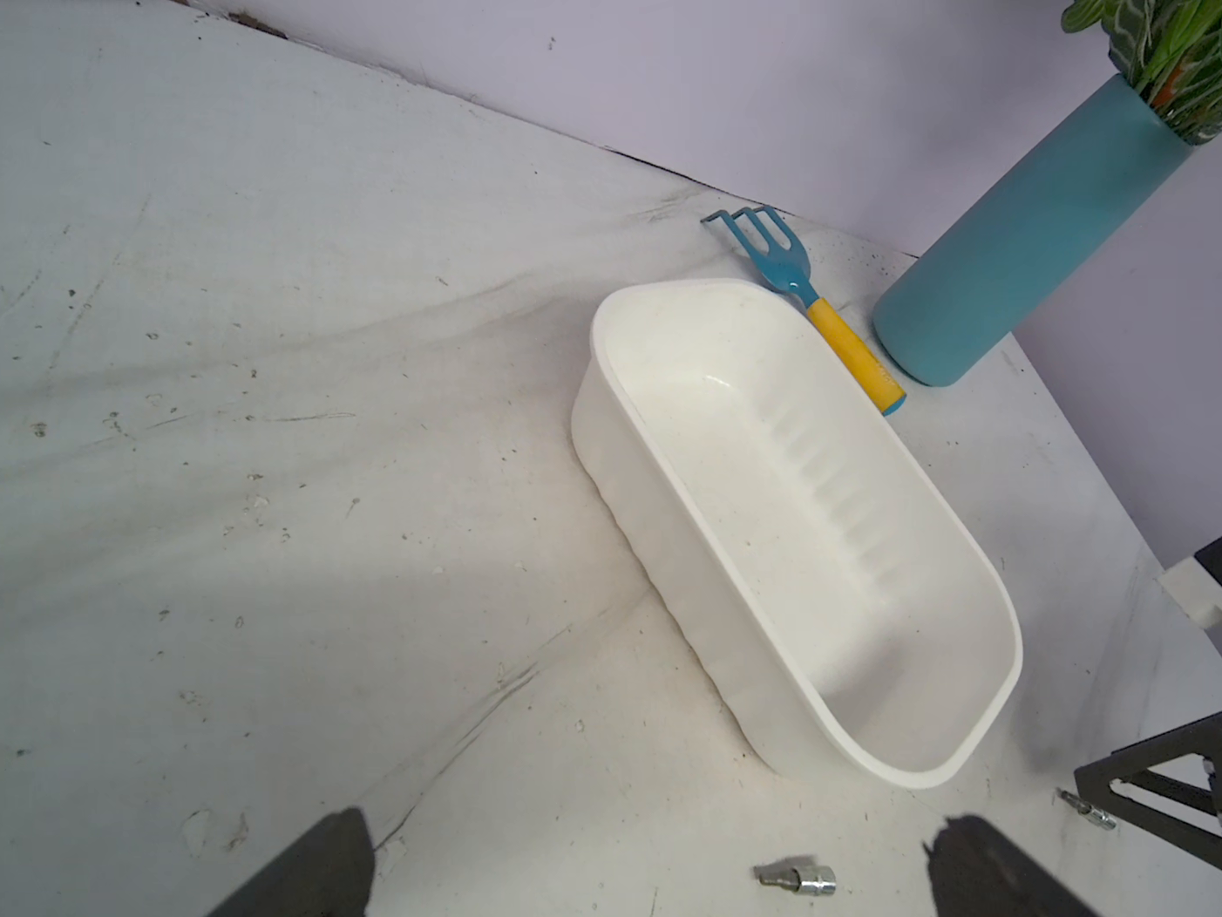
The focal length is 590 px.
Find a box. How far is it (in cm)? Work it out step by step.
Location: (654, 542)
Opposite edges: (645, 284), (948, 779)
Span in pixels = √((948 − 645)² + (779 − 284)²) = 580 px
Physical span ≈ 24.4 cm
Distance from the camera = focal length × physical span / span in pixels = 590 × 24.4 / 580 = 24.8 cm
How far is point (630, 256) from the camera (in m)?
0.416
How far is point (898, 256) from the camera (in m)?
0.651
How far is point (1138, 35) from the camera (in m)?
0.367
